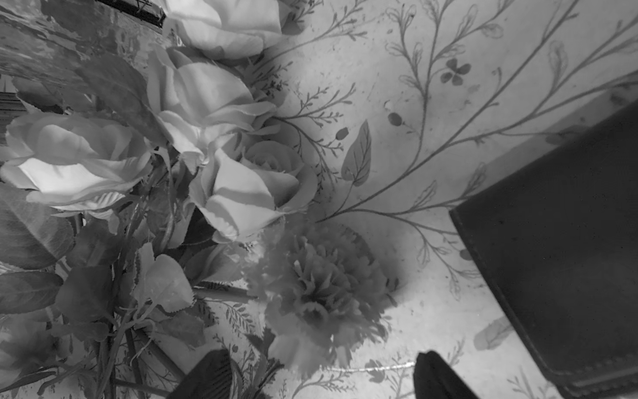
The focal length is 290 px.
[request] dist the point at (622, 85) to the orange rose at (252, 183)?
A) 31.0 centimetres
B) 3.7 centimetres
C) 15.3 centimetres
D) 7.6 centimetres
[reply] C) 15.3 centimetres
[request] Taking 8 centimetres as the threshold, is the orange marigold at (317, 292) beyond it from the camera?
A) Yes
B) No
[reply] A) Yes
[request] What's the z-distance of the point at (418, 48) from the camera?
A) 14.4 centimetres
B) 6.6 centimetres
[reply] A) 14.4 centimetres
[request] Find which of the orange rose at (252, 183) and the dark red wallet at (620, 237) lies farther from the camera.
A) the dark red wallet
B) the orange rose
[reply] B) the orange rose
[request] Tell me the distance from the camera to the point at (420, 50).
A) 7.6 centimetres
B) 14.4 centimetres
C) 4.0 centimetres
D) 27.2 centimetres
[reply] B) 14.4 centimetres
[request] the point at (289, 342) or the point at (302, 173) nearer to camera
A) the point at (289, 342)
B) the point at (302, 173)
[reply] A) the point at (289, 342)
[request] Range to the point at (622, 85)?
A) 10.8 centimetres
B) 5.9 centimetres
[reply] A) 10.8 centimetres
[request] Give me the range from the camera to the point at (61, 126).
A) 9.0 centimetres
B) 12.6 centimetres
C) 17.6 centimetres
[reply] C) 17.6 centimetres
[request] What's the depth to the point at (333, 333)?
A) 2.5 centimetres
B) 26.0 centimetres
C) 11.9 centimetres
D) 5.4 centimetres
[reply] C) 11.9 centimetres
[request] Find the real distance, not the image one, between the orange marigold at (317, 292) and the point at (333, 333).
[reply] 1.8 centimetres
